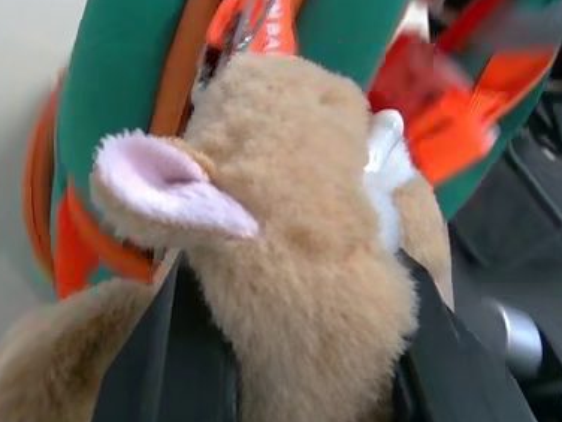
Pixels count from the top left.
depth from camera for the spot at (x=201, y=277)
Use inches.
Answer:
2.7 inches
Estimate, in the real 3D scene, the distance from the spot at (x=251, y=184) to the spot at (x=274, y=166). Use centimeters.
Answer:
0.4 centimeters
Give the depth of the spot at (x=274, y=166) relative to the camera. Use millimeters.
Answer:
72 millimeters
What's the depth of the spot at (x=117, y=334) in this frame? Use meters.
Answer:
0.085 meters
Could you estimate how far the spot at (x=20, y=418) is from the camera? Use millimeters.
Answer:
78 millimeters
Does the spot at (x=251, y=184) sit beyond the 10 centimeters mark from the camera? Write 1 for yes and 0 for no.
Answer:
0
